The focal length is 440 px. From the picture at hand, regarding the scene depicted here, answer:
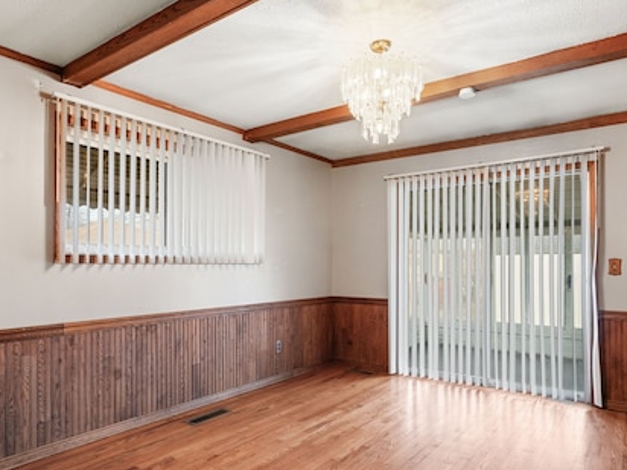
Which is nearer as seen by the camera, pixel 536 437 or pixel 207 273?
pixel 536 437

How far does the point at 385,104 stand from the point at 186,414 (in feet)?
9.18

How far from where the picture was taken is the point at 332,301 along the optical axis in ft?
17.8

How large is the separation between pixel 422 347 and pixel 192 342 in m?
2.42

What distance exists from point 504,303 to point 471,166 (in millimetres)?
1378

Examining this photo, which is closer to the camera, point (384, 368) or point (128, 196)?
point (128, 196)

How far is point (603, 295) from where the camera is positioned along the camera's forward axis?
3.85 meters

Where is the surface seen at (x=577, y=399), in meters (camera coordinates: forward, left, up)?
(3.86, -2.32, -1.45)

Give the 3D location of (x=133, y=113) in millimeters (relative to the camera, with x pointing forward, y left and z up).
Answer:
(3380, 1365, 911)

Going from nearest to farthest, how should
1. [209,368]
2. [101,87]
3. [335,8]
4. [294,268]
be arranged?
[335,8]
[101,87]
[209,368]
[294,268]

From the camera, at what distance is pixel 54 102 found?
291cm

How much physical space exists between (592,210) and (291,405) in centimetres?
312

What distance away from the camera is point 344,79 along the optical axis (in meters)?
2.70

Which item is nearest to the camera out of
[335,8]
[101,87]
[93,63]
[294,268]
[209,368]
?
[335,8]

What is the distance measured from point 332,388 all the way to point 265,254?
1492 millimetres

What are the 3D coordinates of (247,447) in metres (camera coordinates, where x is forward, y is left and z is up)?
(2.86, 0.44, -1.43)

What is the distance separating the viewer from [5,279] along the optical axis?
2.63 meters

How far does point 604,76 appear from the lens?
10.3 feet

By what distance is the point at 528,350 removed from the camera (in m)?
4.10

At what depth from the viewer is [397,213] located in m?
4.94

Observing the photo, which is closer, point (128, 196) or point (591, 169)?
point (128, 196)

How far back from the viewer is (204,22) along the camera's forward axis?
7.32 feet

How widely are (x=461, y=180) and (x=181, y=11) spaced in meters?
3.21
